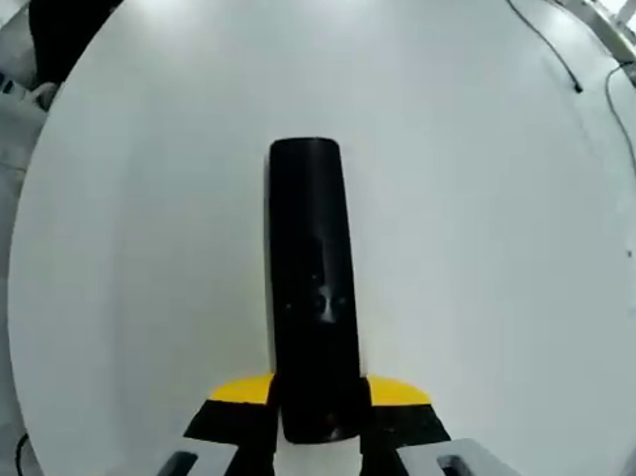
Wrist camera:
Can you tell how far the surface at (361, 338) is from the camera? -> 0.130 m
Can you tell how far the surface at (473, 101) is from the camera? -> 0.169 m
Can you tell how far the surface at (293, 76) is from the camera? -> 0.170 m
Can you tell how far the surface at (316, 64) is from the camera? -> 0.173 m
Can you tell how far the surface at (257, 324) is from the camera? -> 0.131 m
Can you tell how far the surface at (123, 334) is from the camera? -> 0.127 m
